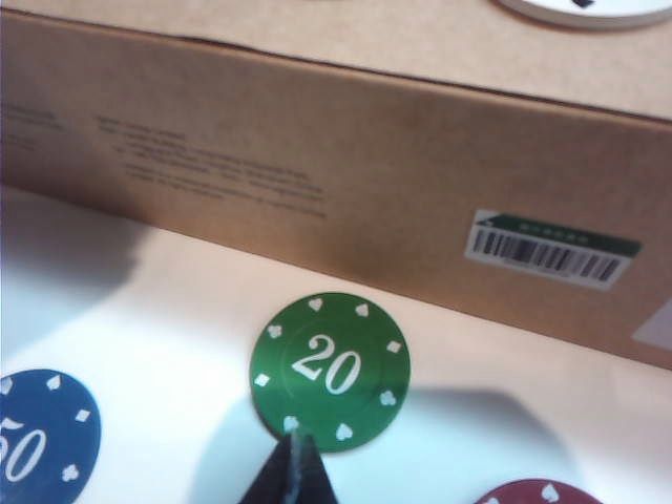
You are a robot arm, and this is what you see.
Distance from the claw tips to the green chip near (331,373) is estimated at 21 mm.
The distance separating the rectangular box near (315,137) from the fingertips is 59 mm.
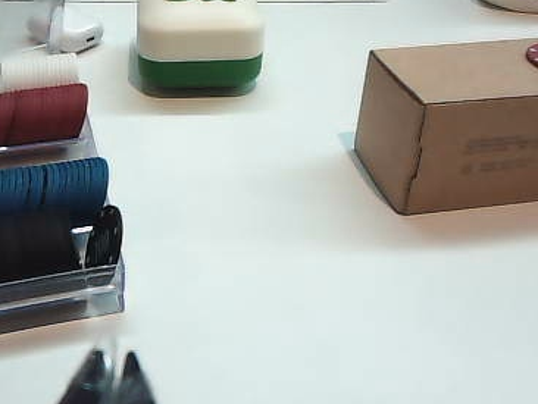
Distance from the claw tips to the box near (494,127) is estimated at 293 mm.
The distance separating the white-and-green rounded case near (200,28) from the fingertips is 350 mm.
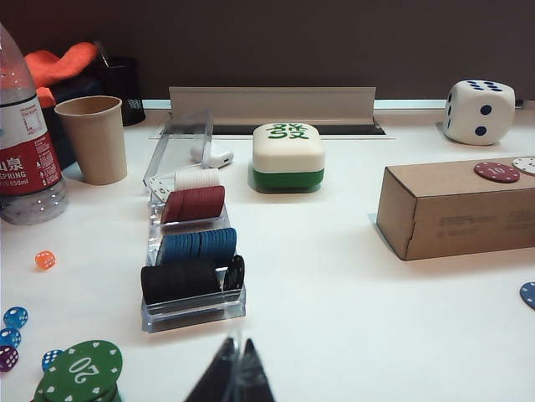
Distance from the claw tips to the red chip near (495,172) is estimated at 342 mm.
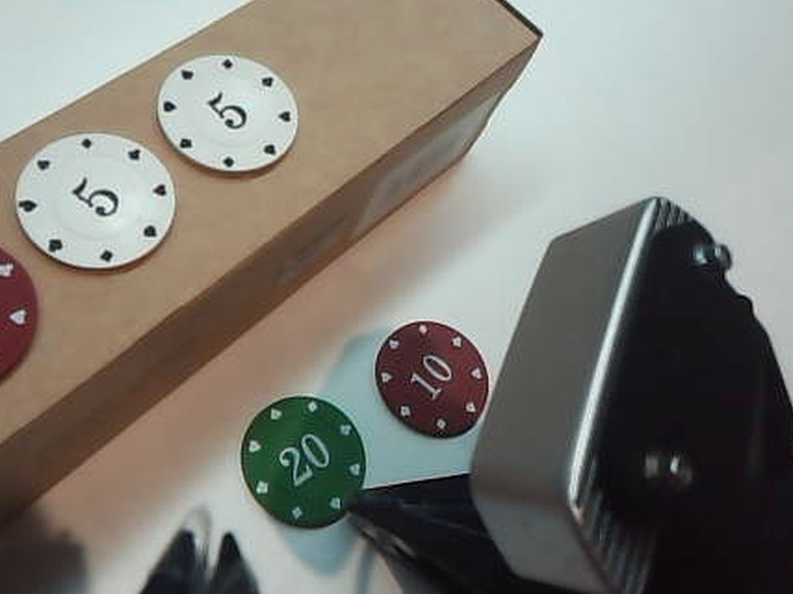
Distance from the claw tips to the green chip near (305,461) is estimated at 167 mm.
